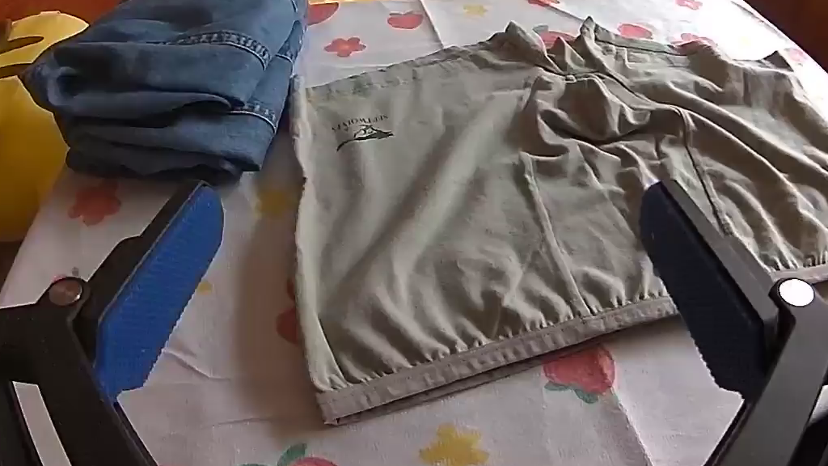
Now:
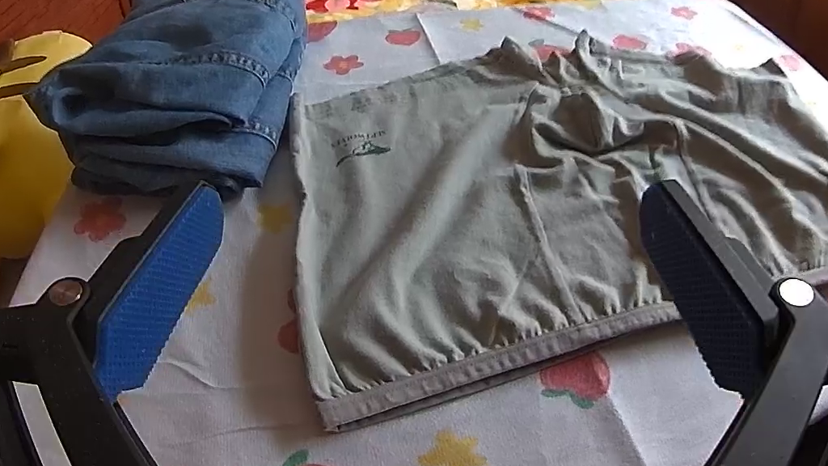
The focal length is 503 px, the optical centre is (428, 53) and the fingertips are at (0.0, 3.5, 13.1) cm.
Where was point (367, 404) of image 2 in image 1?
[368, 396]
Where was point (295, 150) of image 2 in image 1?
[295, 133]
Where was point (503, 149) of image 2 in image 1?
[507, 136]
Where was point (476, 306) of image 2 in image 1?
[479, 296]
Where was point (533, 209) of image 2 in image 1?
[538, 198]
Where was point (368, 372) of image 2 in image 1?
[369, 363]
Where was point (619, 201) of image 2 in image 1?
[625, 191]
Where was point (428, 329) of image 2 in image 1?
[431, 319]
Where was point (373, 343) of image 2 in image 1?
[374, 333]
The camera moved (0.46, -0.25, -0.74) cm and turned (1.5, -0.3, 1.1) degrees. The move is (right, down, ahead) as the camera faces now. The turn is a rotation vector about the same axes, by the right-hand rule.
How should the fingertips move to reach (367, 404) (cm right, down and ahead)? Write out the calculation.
Same point in image 1: (368, 396)
Lens distortion: too large to triangulate
Depth by eye ≈ 18.4 cm
Right of the camera ≈ -2.7 cm
Down from the camera ≈ 15.7 cm
From the fingertips = (right, down, depth) - fingertips = (-2.7, 15.7, 18.4) - (0.0, 3.5, 13.1) = (-2.7, 12.2, 5.3) cm
Between the fingers? no
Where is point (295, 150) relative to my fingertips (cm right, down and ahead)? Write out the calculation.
Same point in image 1: (295, 133)
Lens distortion: small
Without the rotation = (295, 133) rotated by (-1.5, 0.3, -1.1) degrees = (299, 149)
Parallax in x = 299 - 295 = 4 px, too small to triangulate
Depth by eye ≈ 34.2 cm
Right of the camera ≈ -9.4 cm
Down from the camera ≈ 6.8 cm
From the fingertips = (right, down, depth) - fingertips = (-9.4, 6.8, 34.2) - (0.0, 3.5, 13.1) = (-9.4, 3.3, 21.1) cm
Between the fingers? no
